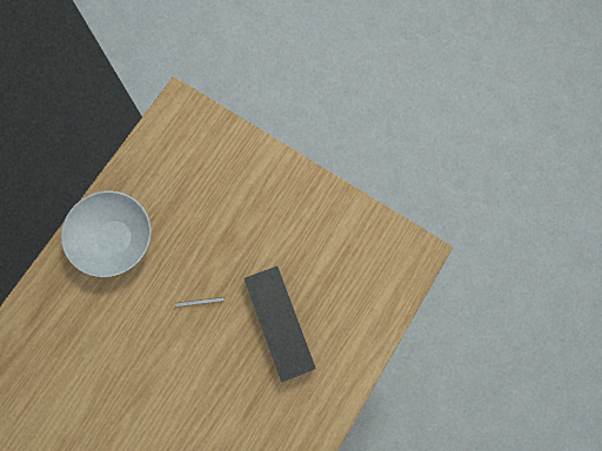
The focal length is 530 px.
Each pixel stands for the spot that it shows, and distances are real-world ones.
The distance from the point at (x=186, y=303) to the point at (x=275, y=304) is 15.7 centimetres.
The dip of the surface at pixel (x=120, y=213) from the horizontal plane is 38°.
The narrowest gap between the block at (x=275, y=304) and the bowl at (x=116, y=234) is 17.0 centimetres.
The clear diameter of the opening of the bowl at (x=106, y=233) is 14.3 centimetres.
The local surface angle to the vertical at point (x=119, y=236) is 90°.
